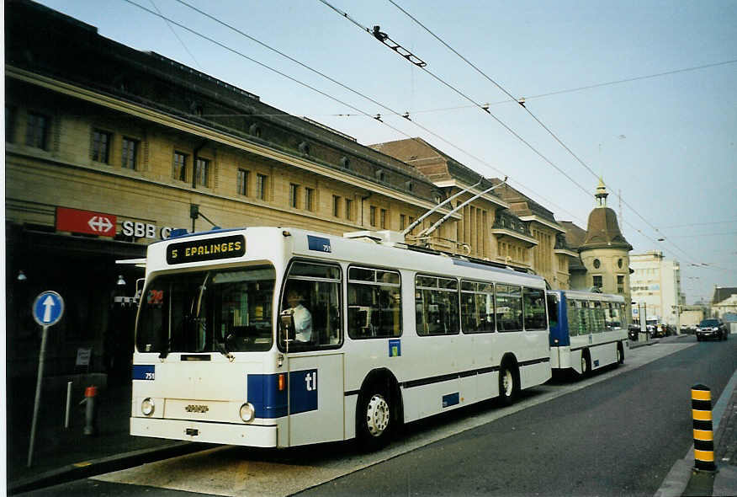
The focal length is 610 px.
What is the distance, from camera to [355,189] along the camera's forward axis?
31.4m

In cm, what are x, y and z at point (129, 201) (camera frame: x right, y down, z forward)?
(-773, -151, 1975)

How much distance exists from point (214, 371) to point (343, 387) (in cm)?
173

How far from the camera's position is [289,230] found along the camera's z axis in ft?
24.8

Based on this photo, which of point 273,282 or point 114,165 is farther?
point 114,165

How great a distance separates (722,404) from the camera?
12883 mm

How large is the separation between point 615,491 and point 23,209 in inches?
628

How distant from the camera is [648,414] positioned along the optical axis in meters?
11.7

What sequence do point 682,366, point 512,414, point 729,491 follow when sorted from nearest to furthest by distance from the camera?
point 729,491 < point 512,414 < point 682,366

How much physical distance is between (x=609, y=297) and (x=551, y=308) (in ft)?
19.2

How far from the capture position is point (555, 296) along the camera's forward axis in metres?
18.5

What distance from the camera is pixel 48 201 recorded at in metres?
17.1

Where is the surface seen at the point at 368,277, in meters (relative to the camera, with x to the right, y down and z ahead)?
(0.01, 0.42, 8.95)

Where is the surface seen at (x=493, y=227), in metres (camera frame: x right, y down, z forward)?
(10.38, -1.78, 50.84)

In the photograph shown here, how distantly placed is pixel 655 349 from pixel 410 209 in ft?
58.0

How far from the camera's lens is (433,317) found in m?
10.6

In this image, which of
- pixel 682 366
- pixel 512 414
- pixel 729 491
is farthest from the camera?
pixel 682 366

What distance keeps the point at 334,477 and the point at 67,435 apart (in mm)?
5094

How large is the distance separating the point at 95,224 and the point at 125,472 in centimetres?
1115

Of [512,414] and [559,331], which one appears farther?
[559,331]

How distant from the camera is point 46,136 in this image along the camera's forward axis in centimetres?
1697

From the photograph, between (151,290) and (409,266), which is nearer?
(151,290)

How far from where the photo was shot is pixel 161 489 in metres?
6.98
